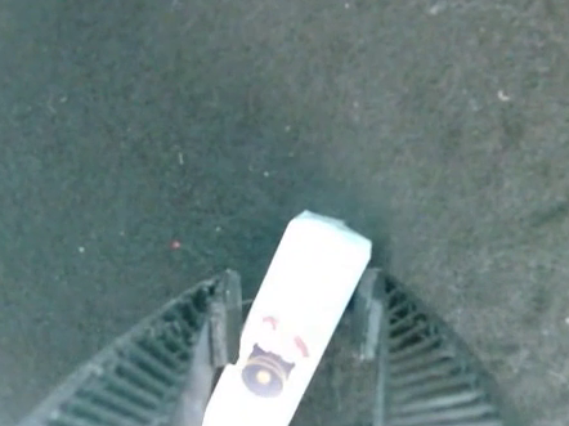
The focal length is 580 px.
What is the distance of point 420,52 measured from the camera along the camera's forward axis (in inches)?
4.73

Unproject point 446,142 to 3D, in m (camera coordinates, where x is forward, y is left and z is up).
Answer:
(0.123, -0.034, 0.015)

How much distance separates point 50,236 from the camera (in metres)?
0.143

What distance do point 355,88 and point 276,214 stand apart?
1.29 inches

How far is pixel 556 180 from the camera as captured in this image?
0.394 ft

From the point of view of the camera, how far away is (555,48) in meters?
0.117

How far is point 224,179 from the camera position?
0.133 metres

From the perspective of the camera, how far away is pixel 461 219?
0.124 metres

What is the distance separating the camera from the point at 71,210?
141 millimetres

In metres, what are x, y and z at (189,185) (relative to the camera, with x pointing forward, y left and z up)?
(0.135, 0.022, 0.006)

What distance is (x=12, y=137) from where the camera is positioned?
141 mm

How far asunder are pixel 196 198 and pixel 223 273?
1.8 centimetres

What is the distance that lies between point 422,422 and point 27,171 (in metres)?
0.107

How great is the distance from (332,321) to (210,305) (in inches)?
1.00

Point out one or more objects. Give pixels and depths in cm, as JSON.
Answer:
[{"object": "white block", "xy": [295, 339], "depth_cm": 12.3}]
